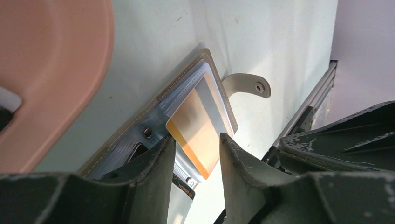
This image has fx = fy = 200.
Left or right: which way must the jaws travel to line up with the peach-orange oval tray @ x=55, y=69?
Left.
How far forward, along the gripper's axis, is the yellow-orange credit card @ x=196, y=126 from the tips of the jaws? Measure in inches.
About 0.5 in.
